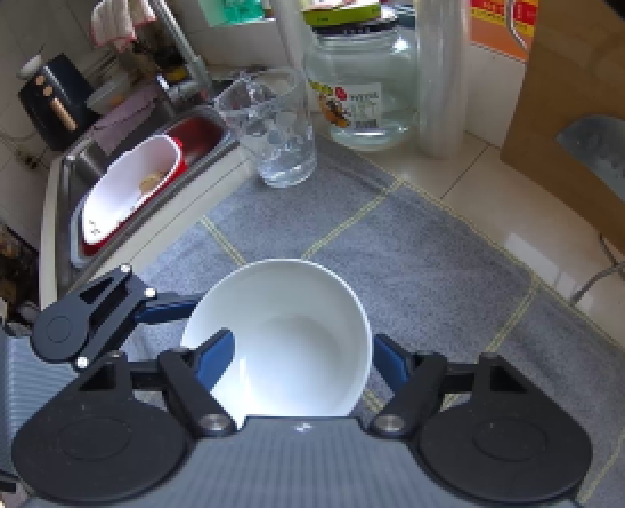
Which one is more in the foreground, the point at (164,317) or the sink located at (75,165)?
Pretty sure it's the point at (164,317).

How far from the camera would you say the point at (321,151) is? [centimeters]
The depth is 29.7 cm.

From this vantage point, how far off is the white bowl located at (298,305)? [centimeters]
Maybe 16.1 cm.

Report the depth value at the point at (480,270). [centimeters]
About 19.2 cm.

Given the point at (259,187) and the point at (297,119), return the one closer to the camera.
The point at (297,119), I think.

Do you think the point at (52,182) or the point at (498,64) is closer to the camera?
The point at (498,64) is closer to the camera.

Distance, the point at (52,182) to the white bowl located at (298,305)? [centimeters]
Looks like 80.9 cm.

